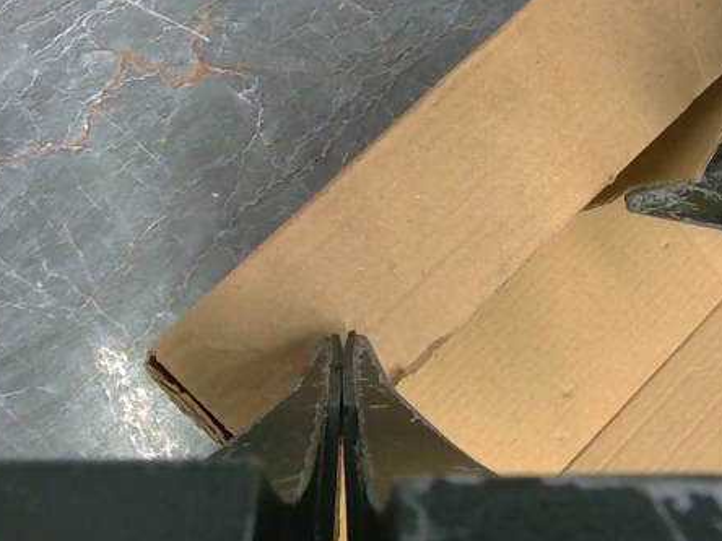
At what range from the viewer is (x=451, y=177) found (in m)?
0.16

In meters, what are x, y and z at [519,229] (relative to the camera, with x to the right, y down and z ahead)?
(0.039, -0.010, 0.160)

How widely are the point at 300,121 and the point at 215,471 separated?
0.707 ft

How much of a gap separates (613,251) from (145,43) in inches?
7.75

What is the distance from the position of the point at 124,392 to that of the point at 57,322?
1.33 inches

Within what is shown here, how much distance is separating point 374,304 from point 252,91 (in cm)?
12.0

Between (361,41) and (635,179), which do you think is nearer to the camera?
(635,179)

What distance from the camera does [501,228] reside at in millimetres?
159

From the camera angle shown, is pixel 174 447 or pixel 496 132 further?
pixel 174 447

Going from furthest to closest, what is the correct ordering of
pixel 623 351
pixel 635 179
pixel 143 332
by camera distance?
pixel 623 351, pixel 143 332, pixel 635 179

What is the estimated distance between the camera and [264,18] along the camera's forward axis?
237mm

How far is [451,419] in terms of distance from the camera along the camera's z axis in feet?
0.80

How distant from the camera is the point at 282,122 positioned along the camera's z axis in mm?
237

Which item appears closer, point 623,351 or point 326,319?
point 326,319

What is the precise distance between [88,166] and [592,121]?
6.60 inches

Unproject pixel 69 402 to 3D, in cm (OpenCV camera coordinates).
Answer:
(-10.3, 4.6, 22.2)

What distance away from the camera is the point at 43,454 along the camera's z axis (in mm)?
220

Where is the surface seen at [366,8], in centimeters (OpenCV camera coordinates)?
(0.2, -10.0, 24.4)

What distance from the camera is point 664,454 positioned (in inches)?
10.15

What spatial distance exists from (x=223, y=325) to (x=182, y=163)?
105mm

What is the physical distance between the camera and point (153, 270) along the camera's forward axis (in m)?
0.23

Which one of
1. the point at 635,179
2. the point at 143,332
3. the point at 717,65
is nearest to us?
the point at 717,65

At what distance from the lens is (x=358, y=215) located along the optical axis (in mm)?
151
